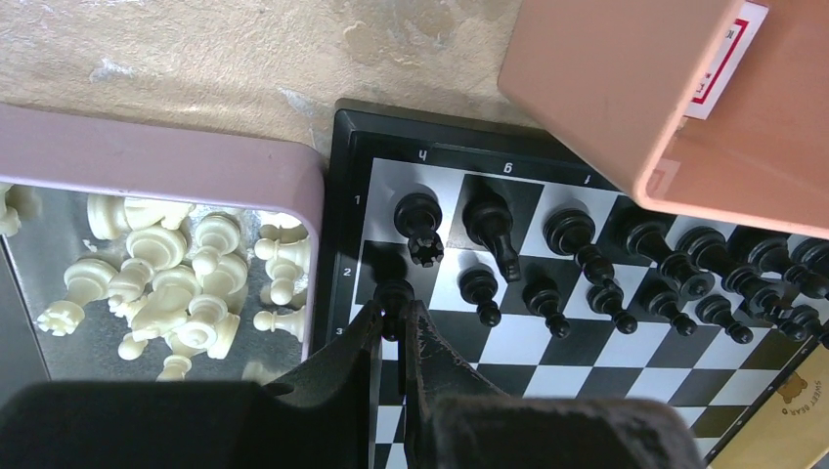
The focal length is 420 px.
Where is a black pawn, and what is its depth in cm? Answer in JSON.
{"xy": [479, 285], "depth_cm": 17.0}
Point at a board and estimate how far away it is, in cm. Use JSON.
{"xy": [404, 151], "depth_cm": 14.2}
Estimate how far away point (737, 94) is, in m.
0.145
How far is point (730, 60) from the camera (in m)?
0.140
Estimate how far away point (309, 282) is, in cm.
12.4
